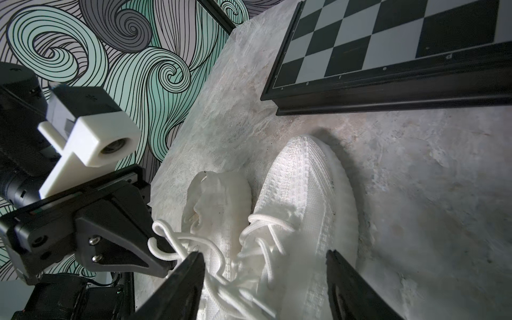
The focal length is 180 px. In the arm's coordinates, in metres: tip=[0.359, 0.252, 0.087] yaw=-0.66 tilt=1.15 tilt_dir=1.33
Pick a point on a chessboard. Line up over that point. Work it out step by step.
Chessboard: pixel (352, 42)
Going straight down, the gripper lands at: (304, 263)
Error right in the image ≈ 0.071 m
Error up in the image ≈ 0.171 m
Image right, in the arm's axes = (cos(yaw), sin(yaw)) = (cos(-0.66), sin(-0.66)) = (0.790, -0.613)
Image up, in the arm's axes = (-sin(yaw), cos(yaw)) = (0.613, 0.790)
Move = error right × image right + error up × image up = 0.071 × (0.790, -0.613) + 0.171 × (0.613, 0.790) = (0.161, 0.092) m
New position = tip + move = (0.359, 0.252) + (0.161, 0.092) = (0.520, 0.344) m
Distance to move = √(0.161² + 0.092²) = 0.185 m
Lined up already (within 0.02 m)? 0.185 ≥ 0.02, so no
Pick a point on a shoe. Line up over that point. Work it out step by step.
Shoe: pixel (217, 206)
Going straight down, the gripper lands at: (304, 263)
Error right in the image ≈ -0.107 m
Error up in the image ≈ 0.056 m
Image right, in the arm's axes = (cos(yaw), sin(yaw)) = (cos(-0.66), sin(-0.66)) = (0.790, -0.613)
Image up, in the arm's axes = (-sin(yaw), cos(yaw)) = (0.613, 0.790)
Move = error right × image right + error up × image up = -0.107 × (0.790, -0.613) + 0.056 × (0.613, 0.790) = (-0.050, 0.110) m
New position = tip + move = (0.359, 0.252) + (-0.050, 0.110) = (0.309, 0.362) m
Distance to move = √((-0.050)² + 0.110²) = 0.121 m
Lined up already (within 0.02 m)? 0.121 ≥ 0.02, so no
